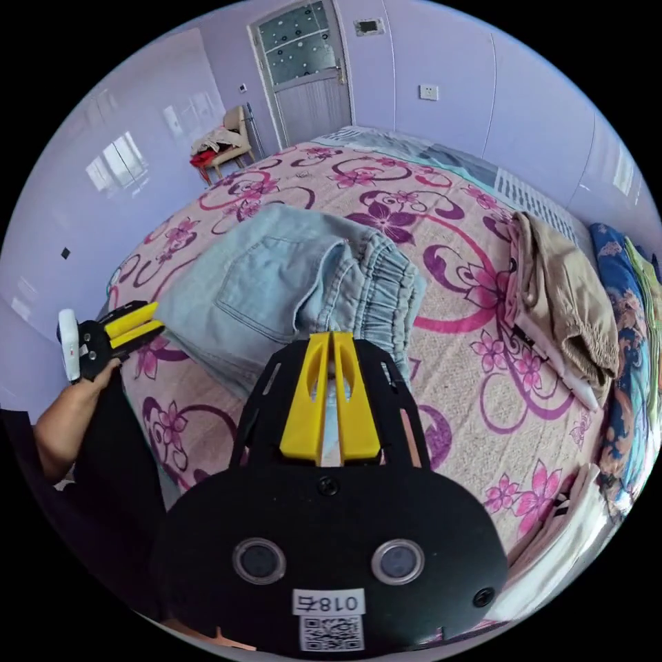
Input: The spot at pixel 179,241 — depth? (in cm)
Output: 36.8 cm
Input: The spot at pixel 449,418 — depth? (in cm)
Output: 18.1 cm
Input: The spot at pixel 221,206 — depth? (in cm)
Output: 41.3 cm
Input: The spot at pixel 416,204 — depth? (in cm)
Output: 32.5 cm
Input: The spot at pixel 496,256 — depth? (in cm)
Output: 26.1 cm
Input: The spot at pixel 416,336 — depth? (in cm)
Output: 22.5 cm
